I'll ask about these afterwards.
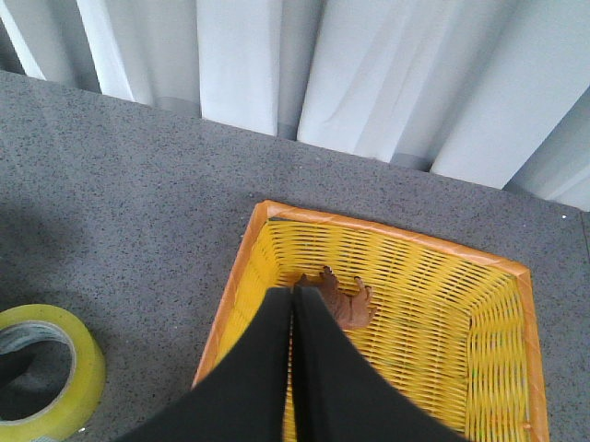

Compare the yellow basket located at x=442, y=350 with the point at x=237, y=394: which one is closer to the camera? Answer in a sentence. That's the point at x=237, y=394.
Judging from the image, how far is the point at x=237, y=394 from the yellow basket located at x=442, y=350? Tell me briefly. Best guess: 0.438 meters.
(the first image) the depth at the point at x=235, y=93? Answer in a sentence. That's 0.549 meters.
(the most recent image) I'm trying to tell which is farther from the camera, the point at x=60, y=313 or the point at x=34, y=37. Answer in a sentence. The point at x=34, y=37 is the farther one.
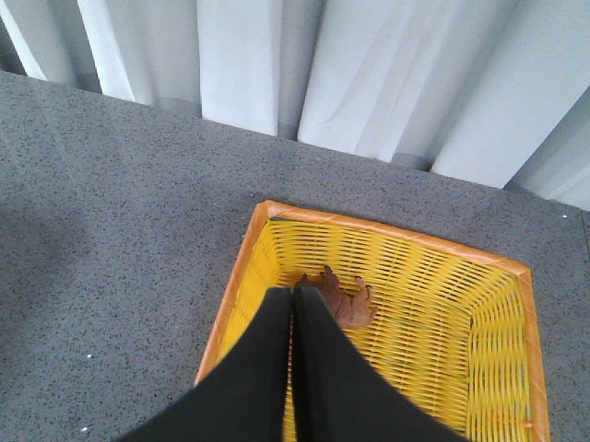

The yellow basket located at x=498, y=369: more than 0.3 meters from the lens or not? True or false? true
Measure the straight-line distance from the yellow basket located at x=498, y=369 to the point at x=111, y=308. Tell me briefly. Estimated: 0.374 meters.
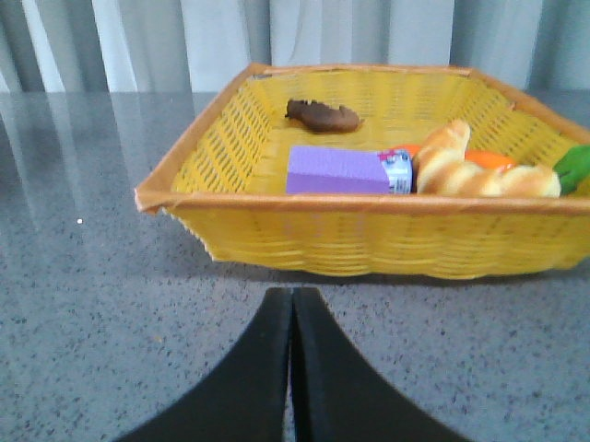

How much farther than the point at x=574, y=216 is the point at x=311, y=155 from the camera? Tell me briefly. Around 0.061 meters deeper.
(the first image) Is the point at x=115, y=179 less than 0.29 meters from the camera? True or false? false
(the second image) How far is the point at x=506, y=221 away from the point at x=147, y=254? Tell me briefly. Looks like 0.430 meters.
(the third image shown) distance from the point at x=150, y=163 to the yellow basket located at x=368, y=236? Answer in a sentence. My estimate is 0.293 meters.
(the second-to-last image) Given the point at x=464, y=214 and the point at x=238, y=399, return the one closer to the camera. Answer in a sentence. The point at x=238, y=399 is in front.
